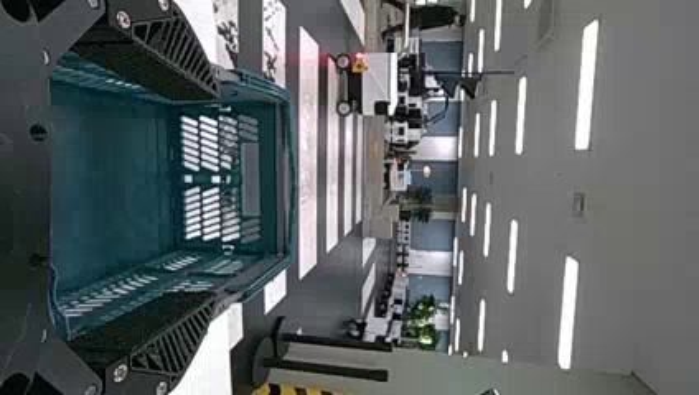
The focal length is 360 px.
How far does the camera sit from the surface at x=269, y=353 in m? around 2.51 metres
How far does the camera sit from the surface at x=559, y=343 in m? around 3.97 metres
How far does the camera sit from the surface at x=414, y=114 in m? around 9.34 metres
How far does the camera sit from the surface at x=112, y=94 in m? around 0.35 metres
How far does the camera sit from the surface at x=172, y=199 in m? around 0.44 metres
